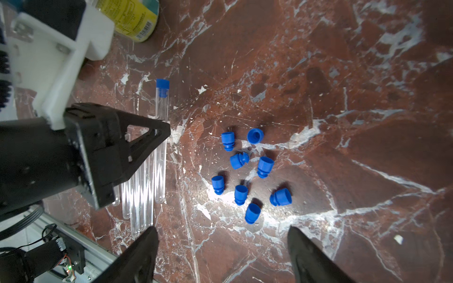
The approach depth from the fingertips to the loose stoppers at <238, 160> is about 9.3 cm.
To be in line with the loose stoppers at <238, 160>, the fingertips should slide 1.9 cm to the right.
